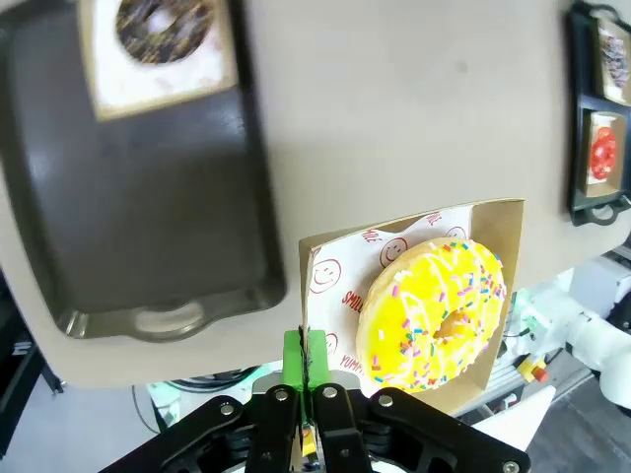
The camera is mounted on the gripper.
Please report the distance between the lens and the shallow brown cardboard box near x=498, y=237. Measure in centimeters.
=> Looking through the camera, the shallow brown cardboard box near x=498, y=237 is about 17 cm away.
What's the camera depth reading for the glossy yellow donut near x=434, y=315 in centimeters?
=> The distance between the lens and the glossy yellow donut near x=434, y=315 is 15 cm.
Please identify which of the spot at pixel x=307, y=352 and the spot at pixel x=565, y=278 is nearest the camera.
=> When the spot at pixel x=307, y=352 and the spot at pixel x=565, y=278 are compared by distance to the camera, the closer is the spot at pixel x=307, y=352.
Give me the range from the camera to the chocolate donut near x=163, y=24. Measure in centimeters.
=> The camera is separated from the chocolate donut near x=163, y=24 by 25 cm.
